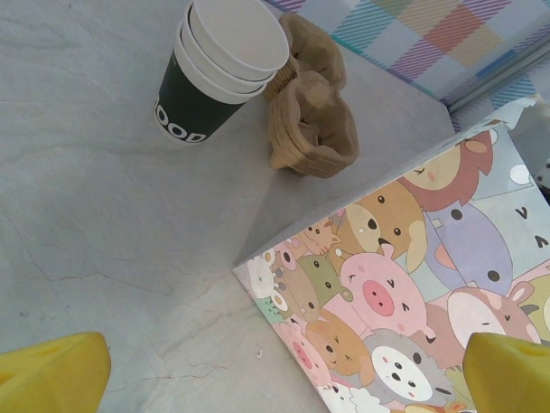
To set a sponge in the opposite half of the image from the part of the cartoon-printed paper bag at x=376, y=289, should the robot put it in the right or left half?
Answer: left
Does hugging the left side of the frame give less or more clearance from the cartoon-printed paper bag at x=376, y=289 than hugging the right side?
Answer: more
